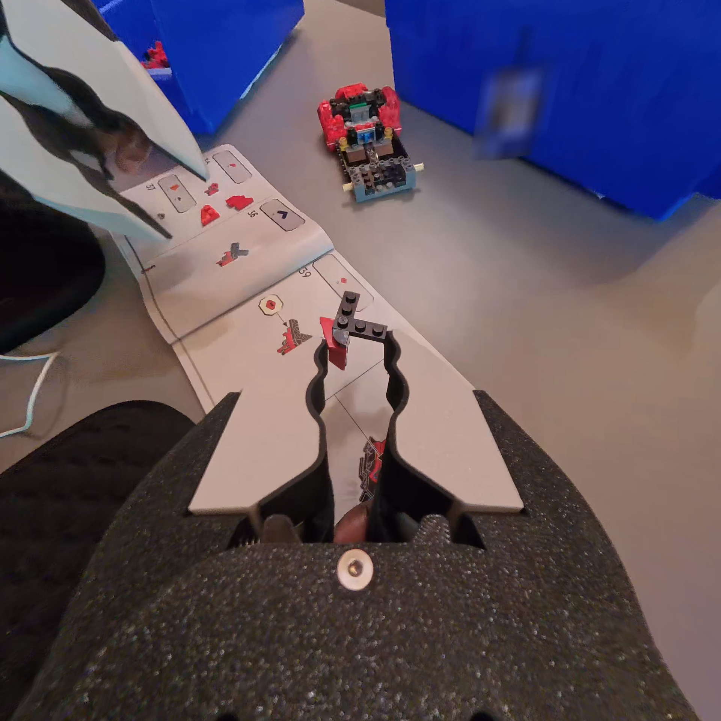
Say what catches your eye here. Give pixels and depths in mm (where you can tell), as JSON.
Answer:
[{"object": "grey table", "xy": [527, 312], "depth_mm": 185}, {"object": "white cable", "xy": [35, 394]}, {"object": "small lego sub-assembly", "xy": [353, 329], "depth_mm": 135}, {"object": "open instruction booklet", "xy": [242, 296], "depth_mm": 205}, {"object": "blue bin", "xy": [566, 97]}]

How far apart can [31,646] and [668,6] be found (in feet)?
1.246

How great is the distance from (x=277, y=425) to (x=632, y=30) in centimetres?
25.1

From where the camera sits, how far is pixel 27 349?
20.5cm

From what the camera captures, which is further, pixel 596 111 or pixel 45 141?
pixel 596 111

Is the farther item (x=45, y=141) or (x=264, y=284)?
(x=264, y=284)

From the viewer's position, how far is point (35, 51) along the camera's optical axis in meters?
0.127

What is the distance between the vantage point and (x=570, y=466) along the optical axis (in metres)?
0.146

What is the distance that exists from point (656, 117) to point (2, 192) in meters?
0.473

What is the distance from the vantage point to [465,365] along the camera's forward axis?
0.173 m

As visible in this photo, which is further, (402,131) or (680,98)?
(402,131)

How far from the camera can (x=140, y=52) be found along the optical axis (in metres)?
0.380

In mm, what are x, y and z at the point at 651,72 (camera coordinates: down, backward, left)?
(-149, -156, -150)

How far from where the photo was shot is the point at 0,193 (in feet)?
0.834

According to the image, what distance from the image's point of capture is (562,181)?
9.19 inches

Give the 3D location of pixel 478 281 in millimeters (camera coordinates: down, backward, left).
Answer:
(-52, -199, -78)

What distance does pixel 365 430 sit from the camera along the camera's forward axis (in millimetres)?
160

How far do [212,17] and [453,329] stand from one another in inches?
13.20
